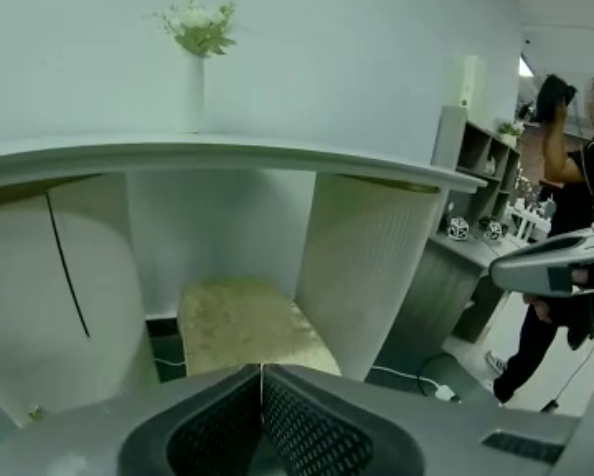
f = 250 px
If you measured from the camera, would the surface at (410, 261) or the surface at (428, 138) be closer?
The surface at (410, 261).
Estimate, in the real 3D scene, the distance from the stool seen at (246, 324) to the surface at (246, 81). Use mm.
648 millimeters.
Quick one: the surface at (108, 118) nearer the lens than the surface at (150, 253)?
Yes.
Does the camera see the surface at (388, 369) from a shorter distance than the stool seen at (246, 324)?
No.
